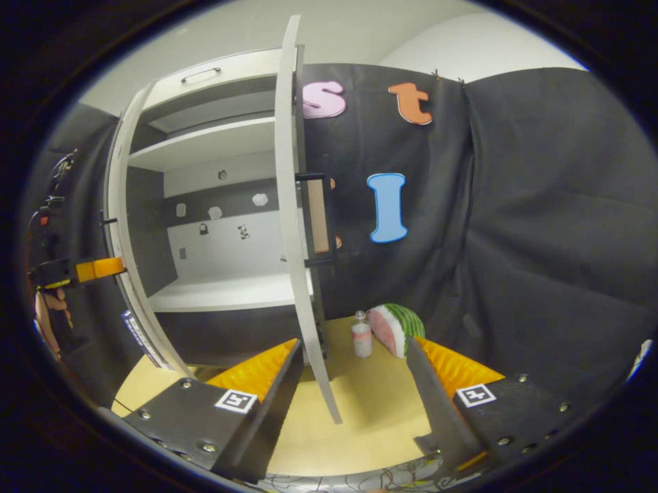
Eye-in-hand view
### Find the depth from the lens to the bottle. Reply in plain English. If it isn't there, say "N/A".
67.4cm.

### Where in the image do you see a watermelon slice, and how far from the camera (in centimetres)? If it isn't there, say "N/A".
column 396, row 329, 63.8cm

